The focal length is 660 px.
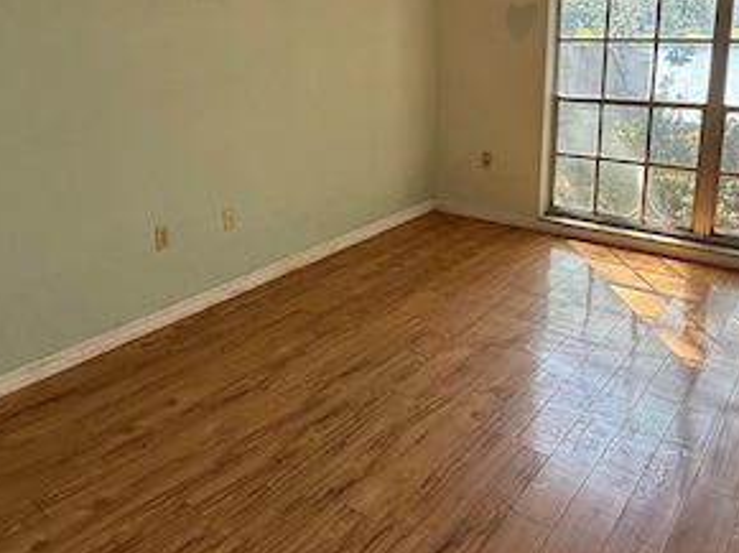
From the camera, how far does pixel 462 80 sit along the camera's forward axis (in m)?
4.51

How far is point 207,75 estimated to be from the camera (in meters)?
2.94

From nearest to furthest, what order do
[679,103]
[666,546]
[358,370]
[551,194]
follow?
[666,546]
[358,370]
[679,103]
[551,194]

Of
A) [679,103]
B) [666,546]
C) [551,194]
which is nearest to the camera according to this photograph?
[666,546]

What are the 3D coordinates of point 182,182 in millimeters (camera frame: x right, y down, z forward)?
(-889, -452, 2983)

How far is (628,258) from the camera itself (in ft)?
13.4

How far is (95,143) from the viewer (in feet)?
8.43

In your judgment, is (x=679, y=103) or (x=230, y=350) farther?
(x=679, y=103)

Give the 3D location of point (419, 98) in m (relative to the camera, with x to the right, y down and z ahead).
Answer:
(0.33, -1.27, 4.50)

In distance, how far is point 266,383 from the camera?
2.70 meters

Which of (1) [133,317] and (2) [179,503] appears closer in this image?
(2) [179,503]

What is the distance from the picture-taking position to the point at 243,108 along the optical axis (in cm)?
318

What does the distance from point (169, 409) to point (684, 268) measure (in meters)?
2.92

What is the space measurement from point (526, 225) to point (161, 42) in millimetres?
2814

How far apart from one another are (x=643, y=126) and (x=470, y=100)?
3.63 ft

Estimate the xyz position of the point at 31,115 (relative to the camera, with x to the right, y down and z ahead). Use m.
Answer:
(-1.29, -0.61, 2.32)

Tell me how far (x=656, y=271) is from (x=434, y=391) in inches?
73.3

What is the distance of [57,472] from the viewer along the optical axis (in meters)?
2.17

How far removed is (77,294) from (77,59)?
3.18 feet

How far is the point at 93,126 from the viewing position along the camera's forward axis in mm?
2535

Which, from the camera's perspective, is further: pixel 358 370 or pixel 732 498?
pixel 358 370

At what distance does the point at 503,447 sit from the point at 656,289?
5.60 ft

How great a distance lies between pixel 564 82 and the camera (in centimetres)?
426
